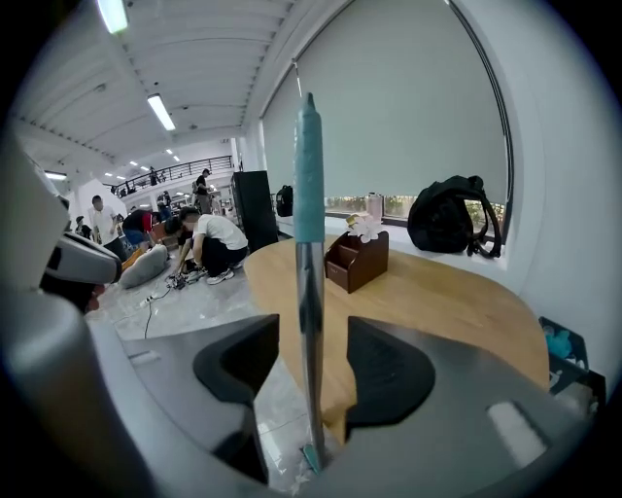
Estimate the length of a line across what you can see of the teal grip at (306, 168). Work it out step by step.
Actual span ≈ 1.9 cm
Opposite edges: (294, 168), (323, 168)
Span in the image = 323 - 294 = 29 px
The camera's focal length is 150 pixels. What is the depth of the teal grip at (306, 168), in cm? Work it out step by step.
Depth = focal length · actual span / span in the image = 150 · 1.9 / 29 = 9.8 cm
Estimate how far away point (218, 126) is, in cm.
271.8
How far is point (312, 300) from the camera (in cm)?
9.6
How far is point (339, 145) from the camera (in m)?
1.150
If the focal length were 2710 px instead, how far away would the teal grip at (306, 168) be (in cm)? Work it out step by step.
Depth = focal length · actual span / span in the image = 2710 · 1.9 / 29 = 177.6 cm
